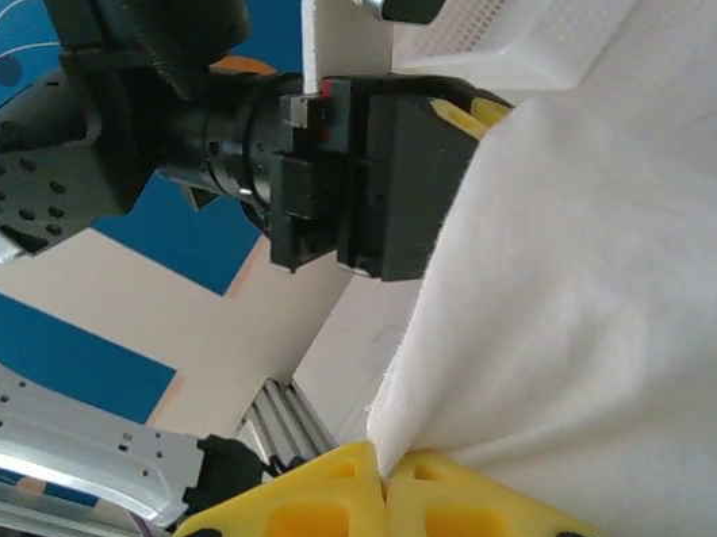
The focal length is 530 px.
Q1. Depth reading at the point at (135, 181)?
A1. around 23.6 centimeters

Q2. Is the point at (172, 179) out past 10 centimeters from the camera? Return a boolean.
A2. true

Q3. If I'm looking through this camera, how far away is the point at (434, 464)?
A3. around 8.2 centimeters

